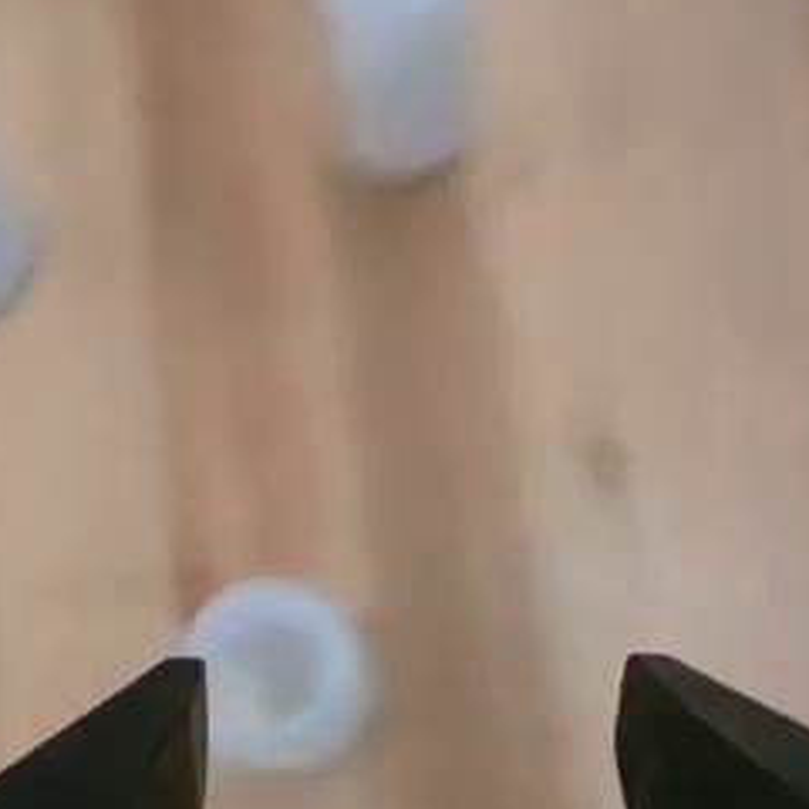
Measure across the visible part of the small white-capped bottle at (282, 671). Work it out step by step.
Real span: about 4.4 cm
Edges: (257, 577), (308, 769)
Span in the image = sqrt((308 - 257)^2 + (769 - 577)^2) = 199 px
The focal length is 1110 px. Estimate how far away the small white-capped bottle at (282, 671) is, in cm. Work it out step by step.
Depth = focal length * real span / span in the image = 1110 * 4.4 / 199 = 24.5 cm
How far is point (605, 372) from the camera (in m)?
0.256
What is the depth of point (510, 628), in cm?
24.3
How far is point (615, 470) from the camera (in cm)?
25.0
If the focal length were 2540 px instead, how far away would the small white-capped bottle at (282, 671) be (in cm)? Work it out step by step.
Depth = focal length * real span / span in the image = 2540 * 4.4 / 199 = 56.2 cm
